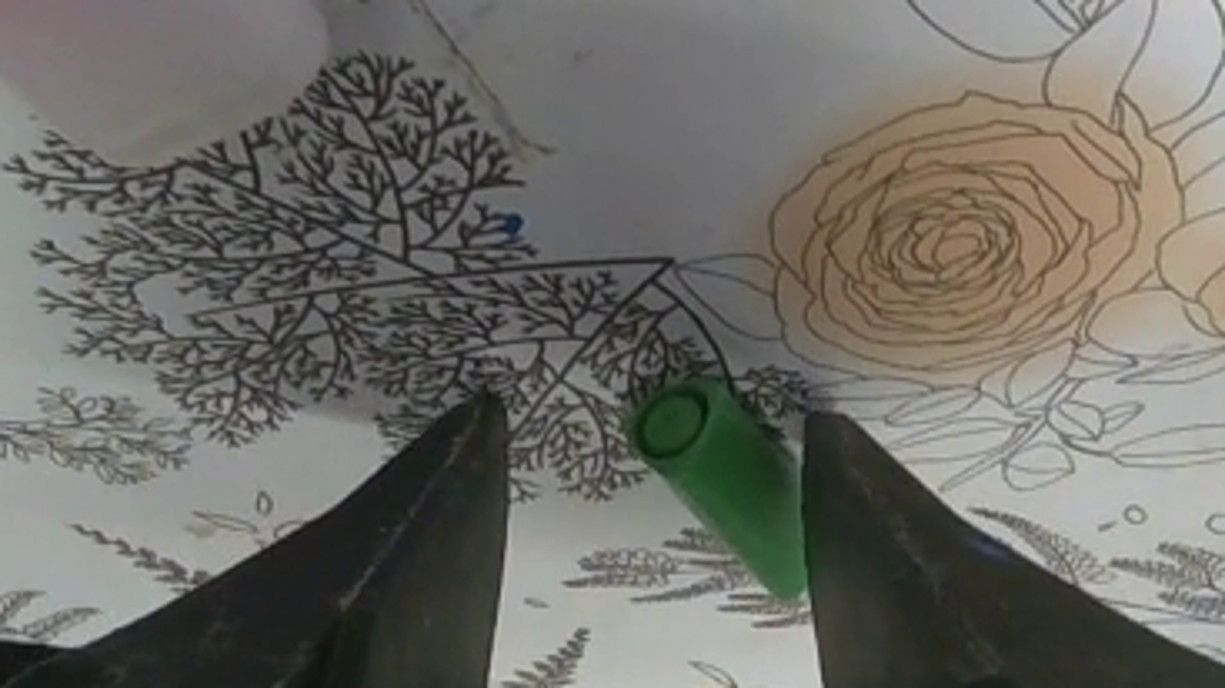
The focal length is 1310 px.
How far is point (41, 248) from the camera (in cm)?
12.7
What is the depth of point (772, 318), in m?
0.137
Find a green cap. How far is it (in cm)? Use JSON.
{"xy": [692, 429], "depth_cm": 14.3}
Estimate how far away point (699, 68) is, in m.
0.112
